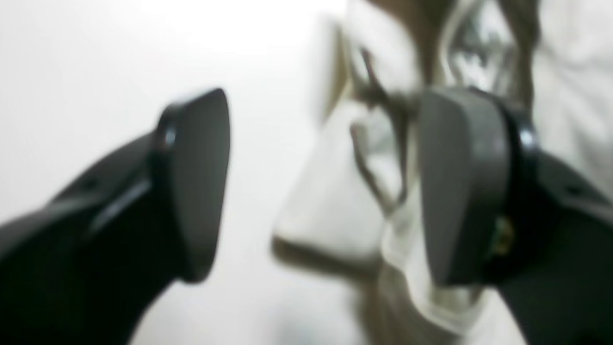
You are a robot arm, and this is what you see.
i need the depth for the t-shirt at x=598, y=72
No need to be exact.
Roughly 18 centimeters.
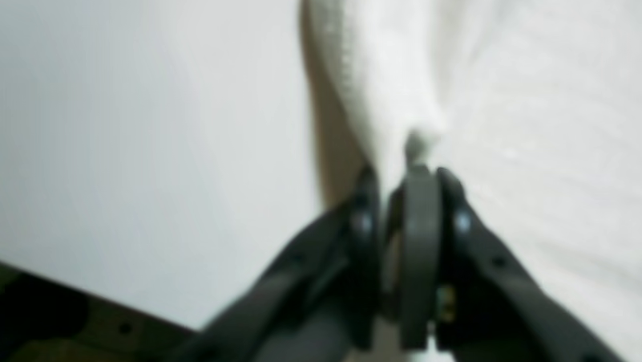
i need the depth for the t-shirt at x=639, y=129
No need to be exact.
Roughly 10 centimeters.
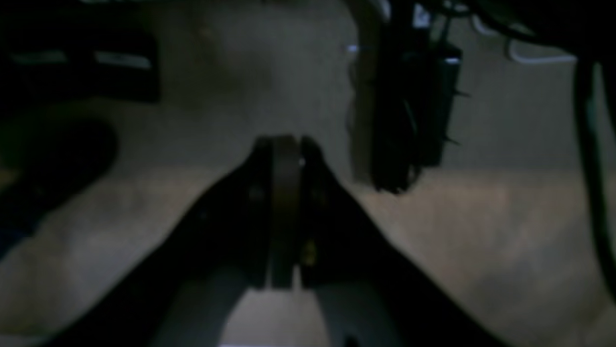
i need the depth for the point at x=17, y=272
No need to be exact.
Roughly 89 centimeters.
